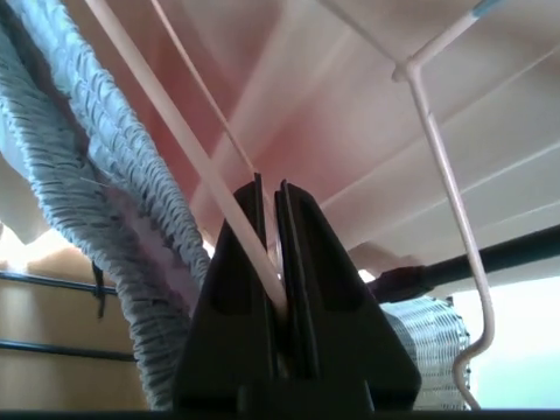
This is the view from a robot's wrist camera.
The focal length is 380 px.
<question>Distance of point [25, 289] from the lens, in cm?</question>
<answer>86 centimeters</answer>
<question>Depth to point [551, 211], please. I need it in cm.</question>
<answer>71 centimeters</answer>
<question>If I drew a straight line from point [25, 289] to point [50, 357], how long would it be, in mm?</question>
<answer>175 millimeters</answer>
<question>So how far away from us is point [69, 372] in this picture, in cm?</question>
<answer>86 centimeters</answer>
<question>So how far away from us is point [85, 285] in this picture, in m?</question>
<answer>0.92 meters</answer>
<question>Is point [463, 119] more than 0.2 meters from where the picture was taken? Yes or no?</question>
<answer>yes</answer>
